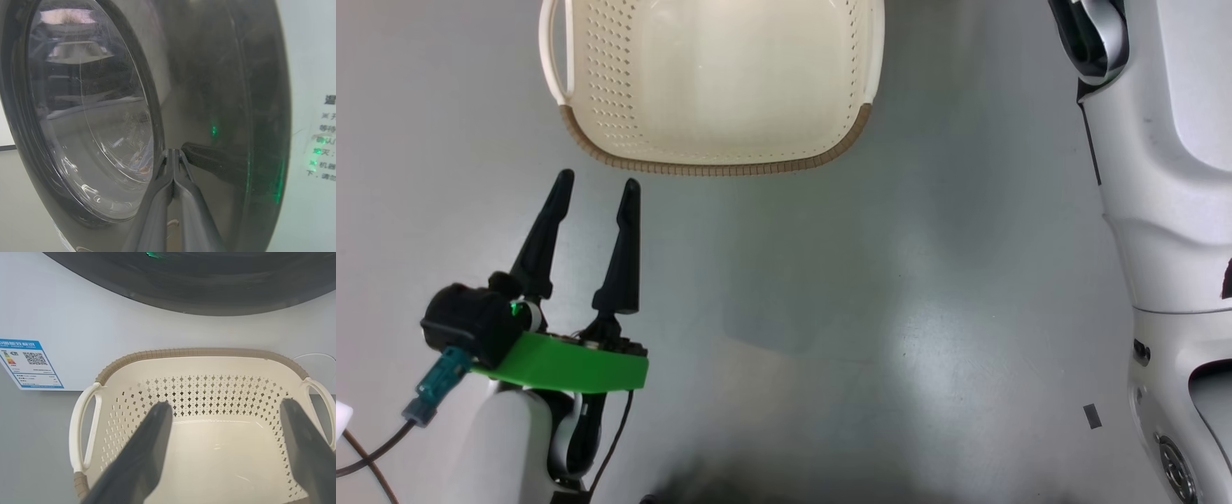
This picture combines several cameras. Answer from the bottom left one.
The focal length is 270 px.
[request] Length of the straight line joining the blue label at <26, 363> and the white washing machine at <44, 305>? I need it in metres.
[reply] Roughly 0.122 m
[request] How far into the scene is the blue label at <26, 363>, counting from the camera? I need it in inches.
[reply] Roughly 17.2 in
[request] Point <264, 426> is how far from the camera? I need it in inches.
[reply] Roughly 17.2 in
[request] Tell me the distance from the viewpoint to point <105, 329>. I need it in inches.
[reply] Roughly 14.6 in
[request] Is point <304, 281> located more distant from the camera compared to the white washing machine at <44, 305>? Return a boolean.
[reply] False
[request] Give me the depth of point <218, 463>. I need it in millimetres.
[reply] Roughly 411 mm
